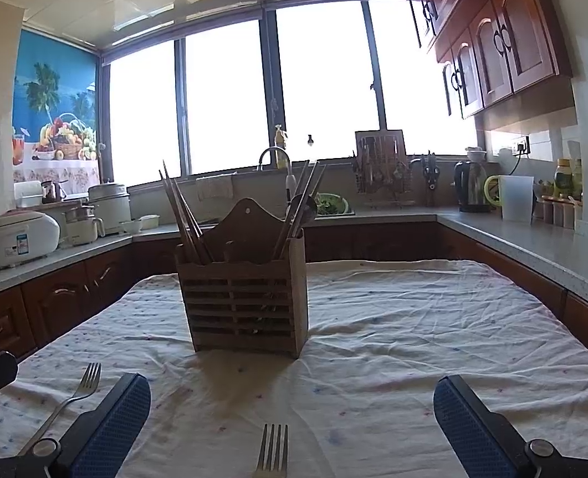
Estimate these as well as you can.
the point at 184,213 depth (from camera): 1.4 ft
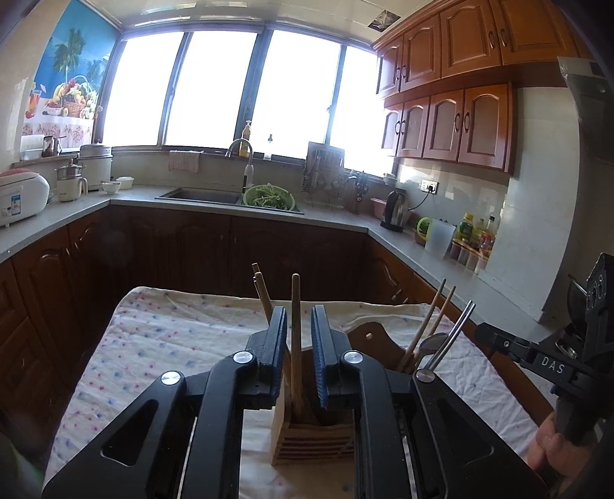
the point at 269,367 depth (from camera): 0.2 ft
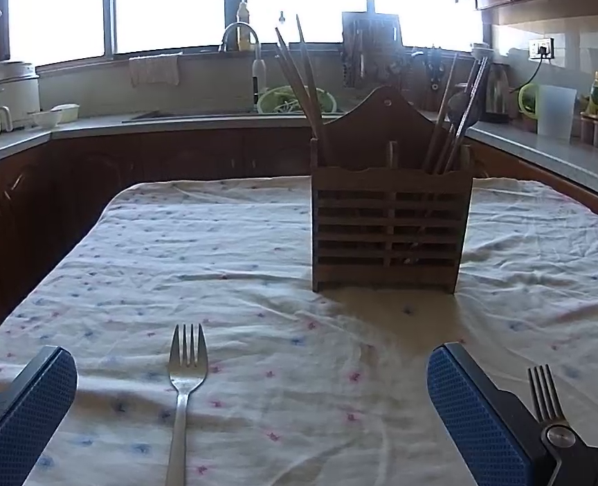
the point at 174,483 depth (from camera): 0.6 ft
